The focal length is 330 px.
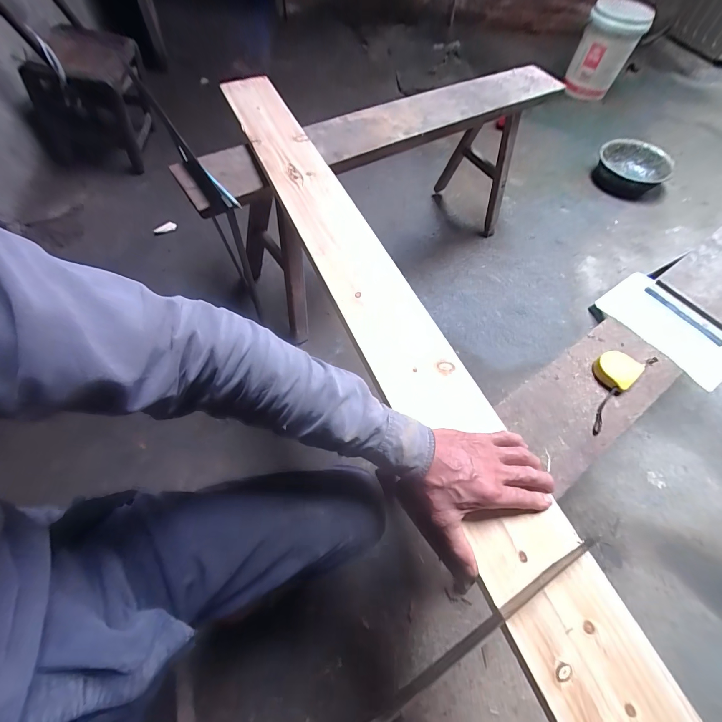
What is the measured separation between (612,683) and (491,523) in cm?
16.4

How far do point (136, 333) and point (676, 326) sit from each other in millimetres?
780

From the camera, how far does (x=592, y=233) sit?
4.670 ft

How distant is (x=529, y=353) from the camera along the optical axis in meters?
1.119

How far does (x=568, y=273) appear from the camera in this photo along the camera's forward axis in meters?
1.332

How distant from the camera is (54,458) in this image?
0.794 metres

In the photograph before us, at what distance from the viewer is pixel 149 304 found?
0.252 m

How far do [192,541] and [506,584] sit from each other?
34.8cm

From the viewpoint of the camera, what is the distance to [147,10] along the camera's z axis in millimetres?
1560

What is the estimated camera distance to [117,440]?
85.4cm

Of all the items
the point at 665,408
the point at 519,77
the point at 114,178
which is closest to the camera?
the point at 665,408

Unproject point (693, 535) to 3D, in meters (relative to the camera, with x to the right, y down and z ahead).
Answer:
(0.838, 0.439, 0.834)

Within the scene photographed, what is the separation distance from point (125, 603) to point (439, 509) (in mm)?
349

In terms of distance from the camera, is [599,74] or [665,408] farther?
[599,74]

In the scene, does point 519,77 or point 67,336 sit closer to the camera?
point 67,336

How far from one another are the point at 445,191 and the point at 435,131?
0.706 metres

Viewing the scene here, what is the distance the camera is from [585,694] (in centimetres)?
30.7

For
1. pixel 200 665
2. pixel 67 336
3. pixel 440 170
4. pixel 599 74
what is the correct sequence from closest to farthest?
pixel 67 336, pixel 200 665, pixel 440 170, pixel 599 74

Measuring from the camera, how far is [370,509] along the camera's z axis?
1.365 feet

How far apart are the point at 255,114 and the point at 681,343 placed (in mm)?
979

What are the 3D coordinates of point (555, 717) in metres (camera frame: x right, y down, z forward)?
(0.174, 0.319, 0.296)

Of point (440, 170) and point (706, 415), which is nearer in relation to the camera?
point (706, 415)

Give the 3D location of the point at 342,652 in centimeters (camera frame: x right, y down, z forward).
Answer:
(-3.9, 61.9, 70.3)
